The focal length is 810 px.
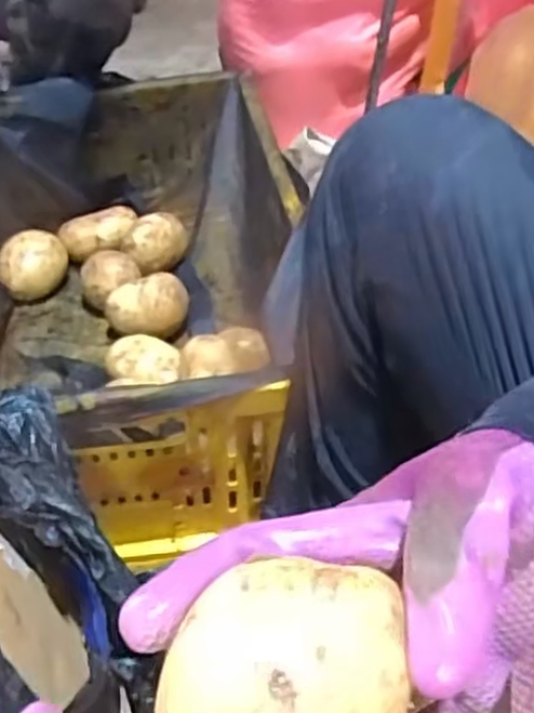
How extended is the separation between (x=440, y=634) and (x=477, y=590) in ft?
0.051

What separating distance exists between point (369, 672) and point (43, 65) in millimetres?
947

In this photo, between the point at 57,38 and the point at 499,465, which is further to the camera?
the point at 57,38

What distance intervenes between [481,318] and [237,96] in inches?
25.97

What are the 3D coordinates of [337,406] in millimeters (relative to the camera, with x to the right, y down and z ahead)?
(46, 34, 552)

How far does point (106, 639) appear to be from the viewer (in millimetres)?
380

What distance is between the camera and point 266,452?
683 millimetres

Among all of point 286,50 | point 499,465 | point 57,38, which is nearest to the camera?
point 499,465

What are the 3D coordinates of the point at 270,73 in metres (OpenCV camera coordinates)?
(0.003, -0.360, 1.047)

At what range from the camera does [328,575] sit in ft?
0.730

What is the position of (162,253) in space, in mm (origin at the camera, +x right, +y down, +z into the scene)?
(-133, -130, 1022)

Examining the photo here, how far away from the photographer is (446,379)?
0.475m

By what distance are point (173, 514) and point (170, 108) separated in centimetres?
56.5

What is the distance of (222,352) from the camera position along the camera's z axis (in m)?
0.842

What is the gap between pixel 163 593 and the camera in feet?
0.759

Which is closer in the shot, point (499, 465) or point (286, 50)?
point (499, 465)

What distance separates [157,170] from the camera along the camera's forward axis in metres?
1.108

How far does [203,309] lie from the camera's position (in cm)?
99.9

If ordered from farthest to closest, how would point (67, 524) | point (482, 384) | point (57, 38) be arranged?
point (57, 38)
point (482, 384)
point (67, 524)

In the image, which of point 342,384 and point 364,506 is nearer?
point 364,506

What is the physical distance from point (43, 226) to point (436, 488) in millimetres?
919

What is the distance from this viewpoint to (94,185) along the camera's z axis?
3.436 ft

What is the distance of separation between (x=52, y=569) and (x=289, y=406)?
0.850 ft
